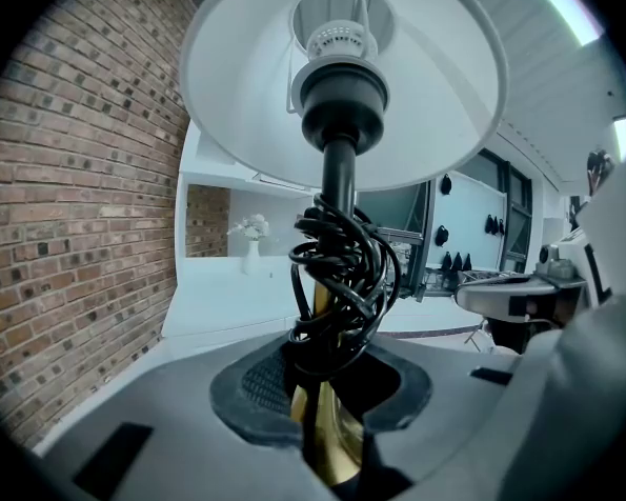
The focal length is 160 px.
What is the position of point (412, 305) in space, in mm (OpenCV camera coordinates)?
(1116, 624, 1561)

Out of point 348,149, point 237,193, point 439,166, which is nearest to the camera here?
point 348,149

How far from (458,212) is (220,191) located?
2.65m

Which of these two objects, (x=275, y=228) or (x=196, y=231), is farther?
(x=275, y=228)

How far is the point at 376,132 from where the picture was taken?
0.07 metres

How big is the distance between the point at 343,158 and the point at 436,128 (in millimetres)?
105

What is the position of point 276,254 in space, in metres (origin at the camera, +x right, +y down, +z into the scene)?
(-0.345, 0.035, 1.465)

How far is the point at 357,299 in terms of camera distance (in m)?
0.07

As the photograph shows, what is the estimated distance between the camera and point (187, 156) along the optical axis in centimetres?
49.9

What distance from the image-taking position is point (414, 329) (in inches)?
55.85

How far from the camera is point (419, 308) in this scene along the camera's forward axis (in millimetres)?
1551

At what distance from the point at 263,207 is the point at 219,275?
0.79m

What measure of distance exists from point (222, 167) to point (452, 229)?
237.6cm

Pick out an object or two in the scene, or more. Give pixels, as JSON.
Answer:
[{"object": "bundled black cord", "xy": [338, 276]}]

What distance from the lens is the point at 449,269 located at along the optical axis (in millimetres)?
1650

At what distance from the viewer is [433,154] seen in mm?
98

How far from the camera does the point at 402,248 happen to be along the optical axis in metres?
1.82

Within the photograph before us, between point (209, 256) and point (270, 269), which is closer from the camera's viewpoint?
point (270, 269)
